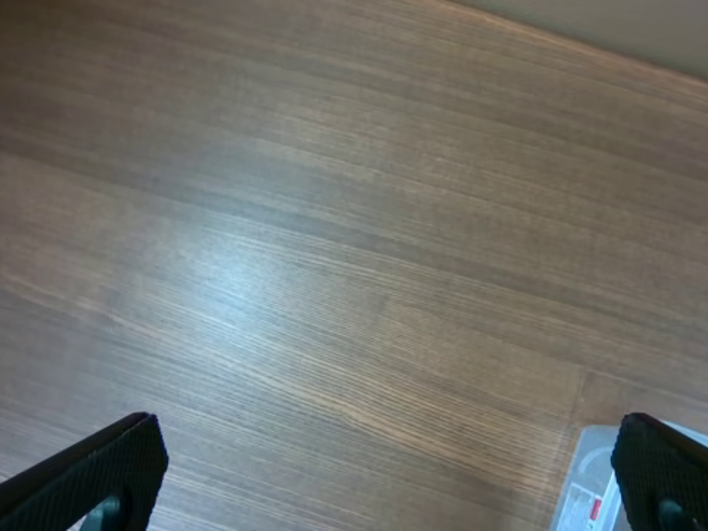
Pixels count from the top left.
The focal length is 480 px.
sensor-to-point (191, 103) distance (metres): 0.44
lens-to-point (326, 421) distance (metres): 0.36
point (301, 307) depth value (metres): 0.38
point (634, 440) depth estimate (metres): 0.08
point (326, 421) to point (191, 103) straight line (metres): 0.30
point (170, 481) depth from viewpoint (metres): 0.36
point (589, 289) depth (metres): 0.37
